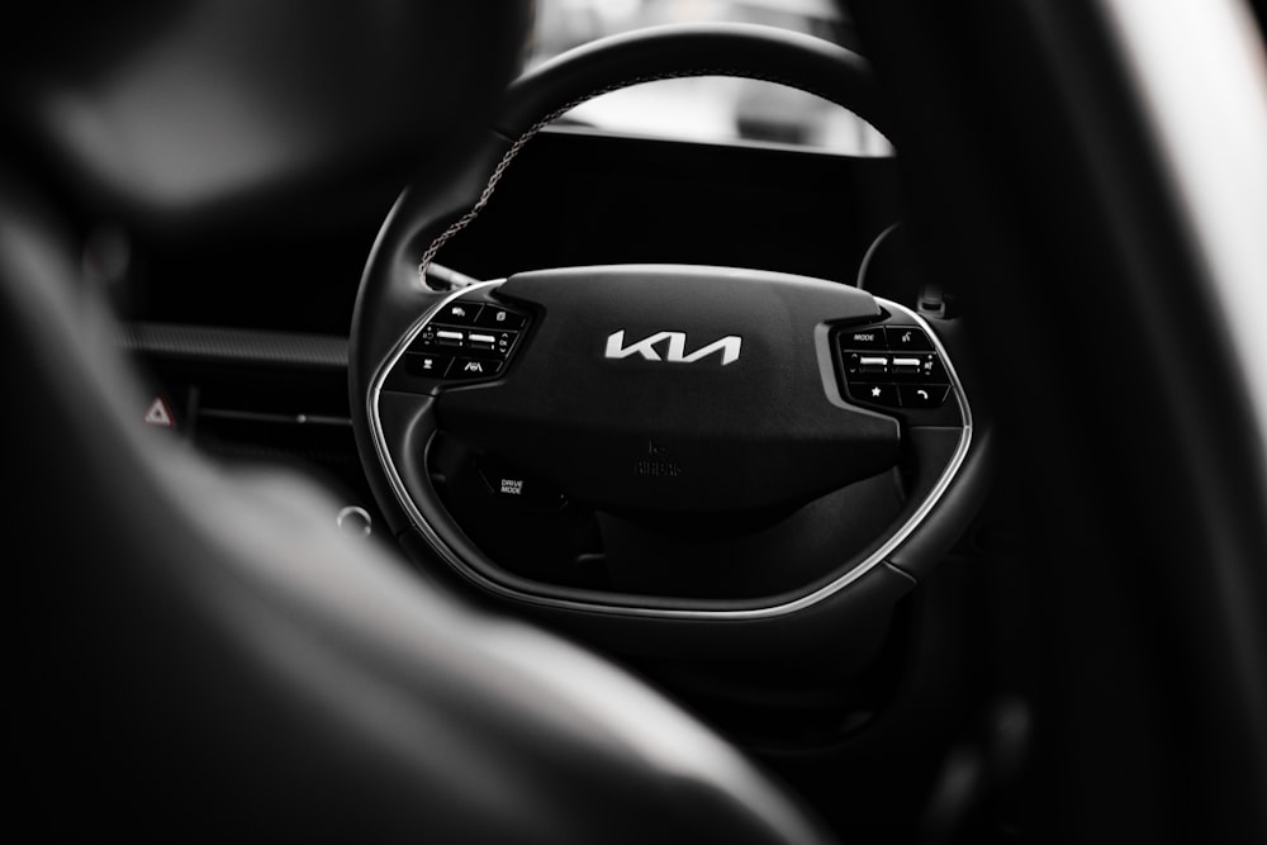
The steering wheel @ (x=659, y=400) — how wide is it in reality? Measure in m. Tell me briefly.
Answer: About 0.372 meters.
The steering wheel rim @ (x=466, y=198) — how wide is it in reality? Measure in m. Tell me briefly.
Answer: About 0.351 meters.
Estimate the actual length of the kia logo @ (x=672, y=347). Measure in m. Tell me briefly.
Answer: Around 0.076 meters, longest side.
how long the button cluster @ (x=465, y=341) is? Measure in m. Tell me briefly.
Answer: About 0.078 meters.
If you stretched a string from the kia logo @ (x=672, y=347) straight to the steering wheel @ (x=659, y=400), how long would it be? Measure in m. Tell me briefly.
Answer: Approximately 0.031 meters.
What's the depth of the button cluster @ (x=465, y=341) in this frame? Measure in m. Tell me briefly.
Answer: Around 1.175 meters.
